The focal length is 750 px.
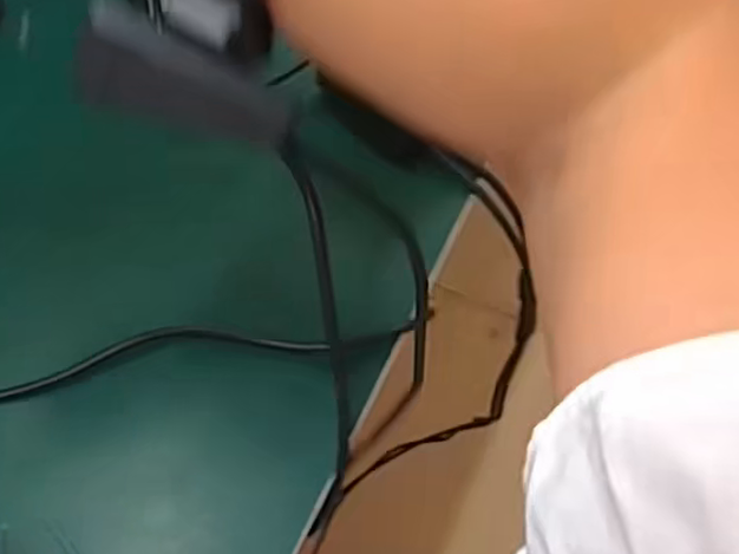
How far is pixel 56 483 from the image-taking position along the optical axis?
1.176ft

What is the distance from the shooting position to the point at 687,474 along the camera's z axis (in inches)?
5.62

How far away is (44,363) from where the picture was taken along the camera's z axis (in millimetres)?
432

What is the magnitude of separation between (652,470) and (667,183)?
65 millimetres

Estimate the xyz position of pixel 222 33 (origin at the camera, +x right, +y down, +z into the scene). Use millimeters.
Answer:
(-45, -69, 223)

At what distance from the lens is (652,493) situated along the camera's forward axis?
14.7cm

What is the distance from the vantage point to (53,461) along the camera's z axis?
0.362 meters

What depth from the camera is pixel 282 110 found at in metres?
0.237

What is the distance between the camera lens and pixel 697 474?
14.2 centimetres

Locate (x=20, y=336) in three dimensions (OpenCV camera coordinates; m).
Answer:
(-0.213, 0.036, 0.424)

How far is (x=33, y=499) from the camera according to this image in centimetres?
35.0

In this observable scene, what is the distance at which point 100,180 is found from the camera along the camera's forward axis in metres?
0.455

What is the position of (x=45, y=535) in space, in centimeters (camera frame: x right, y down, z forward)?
(-16.5, 13.2, 34.5)
